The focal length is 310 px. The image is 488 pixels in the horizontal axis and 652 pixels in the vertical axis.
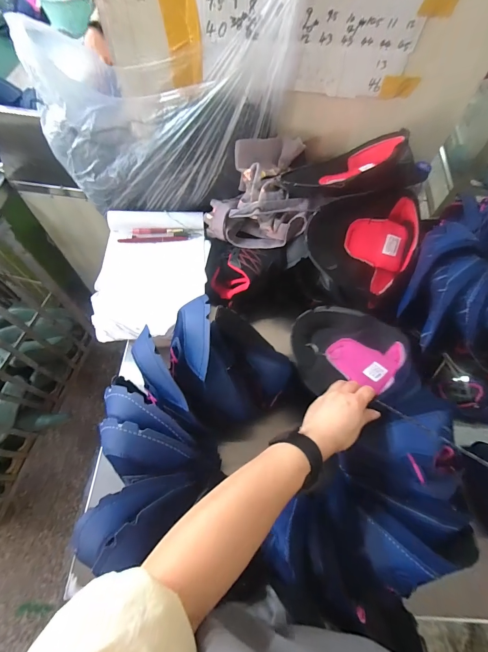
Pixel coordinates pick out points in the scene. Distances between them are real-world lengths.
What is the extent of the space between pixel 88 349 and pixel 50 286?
0.342m

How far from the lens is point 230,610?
27.2 centimetres

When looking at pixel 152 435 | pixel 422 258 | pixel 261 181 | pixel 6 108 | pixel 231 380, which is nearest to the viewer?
pixel 152 435

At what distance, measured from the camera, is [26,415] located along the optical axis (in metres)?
1.038

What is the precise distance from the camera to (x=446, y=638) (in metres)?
1.011

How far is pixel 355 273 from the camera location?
58.5cm

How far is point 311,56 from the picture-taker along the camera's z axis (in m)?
0.514

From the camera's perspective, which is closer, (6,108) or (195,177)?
(195,177)

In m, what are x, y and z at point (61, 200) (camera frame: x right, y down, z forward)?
(-0.607, -0.416, 1.017)

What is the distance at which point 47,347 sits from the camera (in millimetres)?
1034

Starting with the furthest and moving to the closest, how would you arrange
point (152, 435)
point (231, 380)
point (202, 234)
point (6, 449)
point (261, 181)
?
point (6, 449)
point (202, 234)
point (261, 181)
point (231, 380)
point (152, 435)

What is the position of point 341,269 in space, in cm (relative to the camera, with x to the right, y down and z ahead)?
(18.5, -10.7, 58.2)

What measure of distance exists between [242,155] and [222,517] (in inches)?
22.47

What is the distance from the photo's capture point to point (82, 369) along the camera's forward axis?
123.7 cm

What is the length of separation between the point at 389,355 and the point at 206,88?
1.762ft

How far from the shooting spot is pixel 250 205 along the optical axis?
57.4 centimetres

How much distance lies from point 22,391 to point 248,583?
0.946 metres

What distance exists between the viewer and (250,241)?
632 mm

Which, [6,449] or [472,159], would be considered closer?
[472,159]

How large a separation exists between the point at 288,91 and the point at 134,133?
29.7 cm

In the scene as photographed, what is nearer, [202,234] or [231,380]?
[231,380]

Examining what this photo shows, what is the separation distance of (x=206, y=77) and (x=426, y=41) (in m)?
0.366

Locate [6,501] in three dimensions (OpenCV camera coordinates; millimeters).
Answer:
(-776, 571, 1000)
